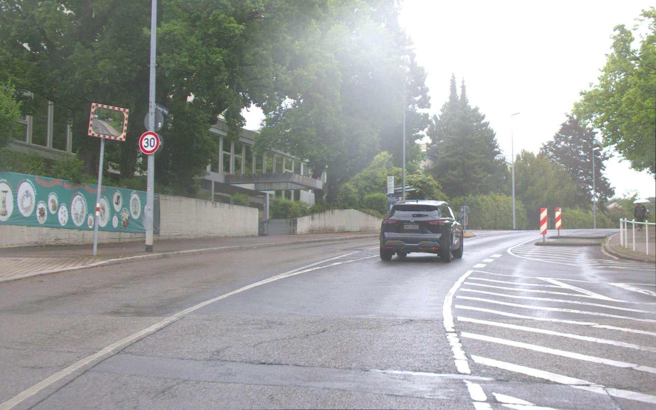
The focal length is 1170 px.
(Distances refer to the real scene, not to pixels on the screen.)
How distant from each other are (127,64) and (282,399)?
2849 cm

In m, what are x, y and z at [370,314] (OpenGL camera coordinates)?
(0.58, -1.47, -15.19)

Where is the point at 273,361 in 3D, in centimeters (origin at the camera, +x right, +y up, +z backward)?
(-48, -147, -1072)

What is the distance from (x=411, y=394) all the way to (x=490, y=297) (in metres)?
9.49

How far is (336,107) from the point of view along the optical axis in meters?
51.0

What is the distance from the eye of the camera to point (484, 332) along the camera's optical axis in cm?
1290

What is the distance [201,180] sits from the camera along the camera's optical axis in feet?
157

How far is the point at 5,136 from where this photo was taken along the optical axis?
3118 centimetres

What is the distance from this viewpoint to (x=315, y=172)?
64.9 m

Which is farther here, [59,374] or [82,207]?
[82,207]

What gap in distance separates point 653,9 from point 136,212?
44626mm

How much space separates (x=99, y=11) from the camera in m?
38.8

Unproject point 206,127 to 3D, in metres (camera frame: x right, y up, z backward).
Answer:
(-4.53, 2.78, -44.59)

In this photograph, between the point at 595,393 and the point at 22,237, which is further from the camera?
the point at 22,237

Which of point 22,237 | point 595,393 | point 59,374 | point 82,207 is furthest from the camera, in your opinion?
point 82,207

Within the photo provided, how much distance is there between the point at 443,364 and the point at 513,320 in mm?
4302

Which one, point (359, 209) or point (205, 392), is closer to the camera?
point (205, 392)

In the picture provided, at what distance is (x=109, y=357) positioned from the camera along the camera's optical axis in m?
10.9

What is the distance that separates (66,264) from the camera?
24.0 meters

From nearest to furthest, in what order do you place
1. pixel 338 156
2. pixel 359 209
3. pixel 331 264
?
pixel 331 264
pixel 338 156
pixel 359 209

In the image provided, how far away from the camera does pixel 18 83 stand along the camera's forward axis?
114 ft

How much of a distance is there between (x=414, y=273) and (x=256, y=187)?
33092mm

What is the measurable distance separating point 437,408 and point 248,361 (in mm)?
2807
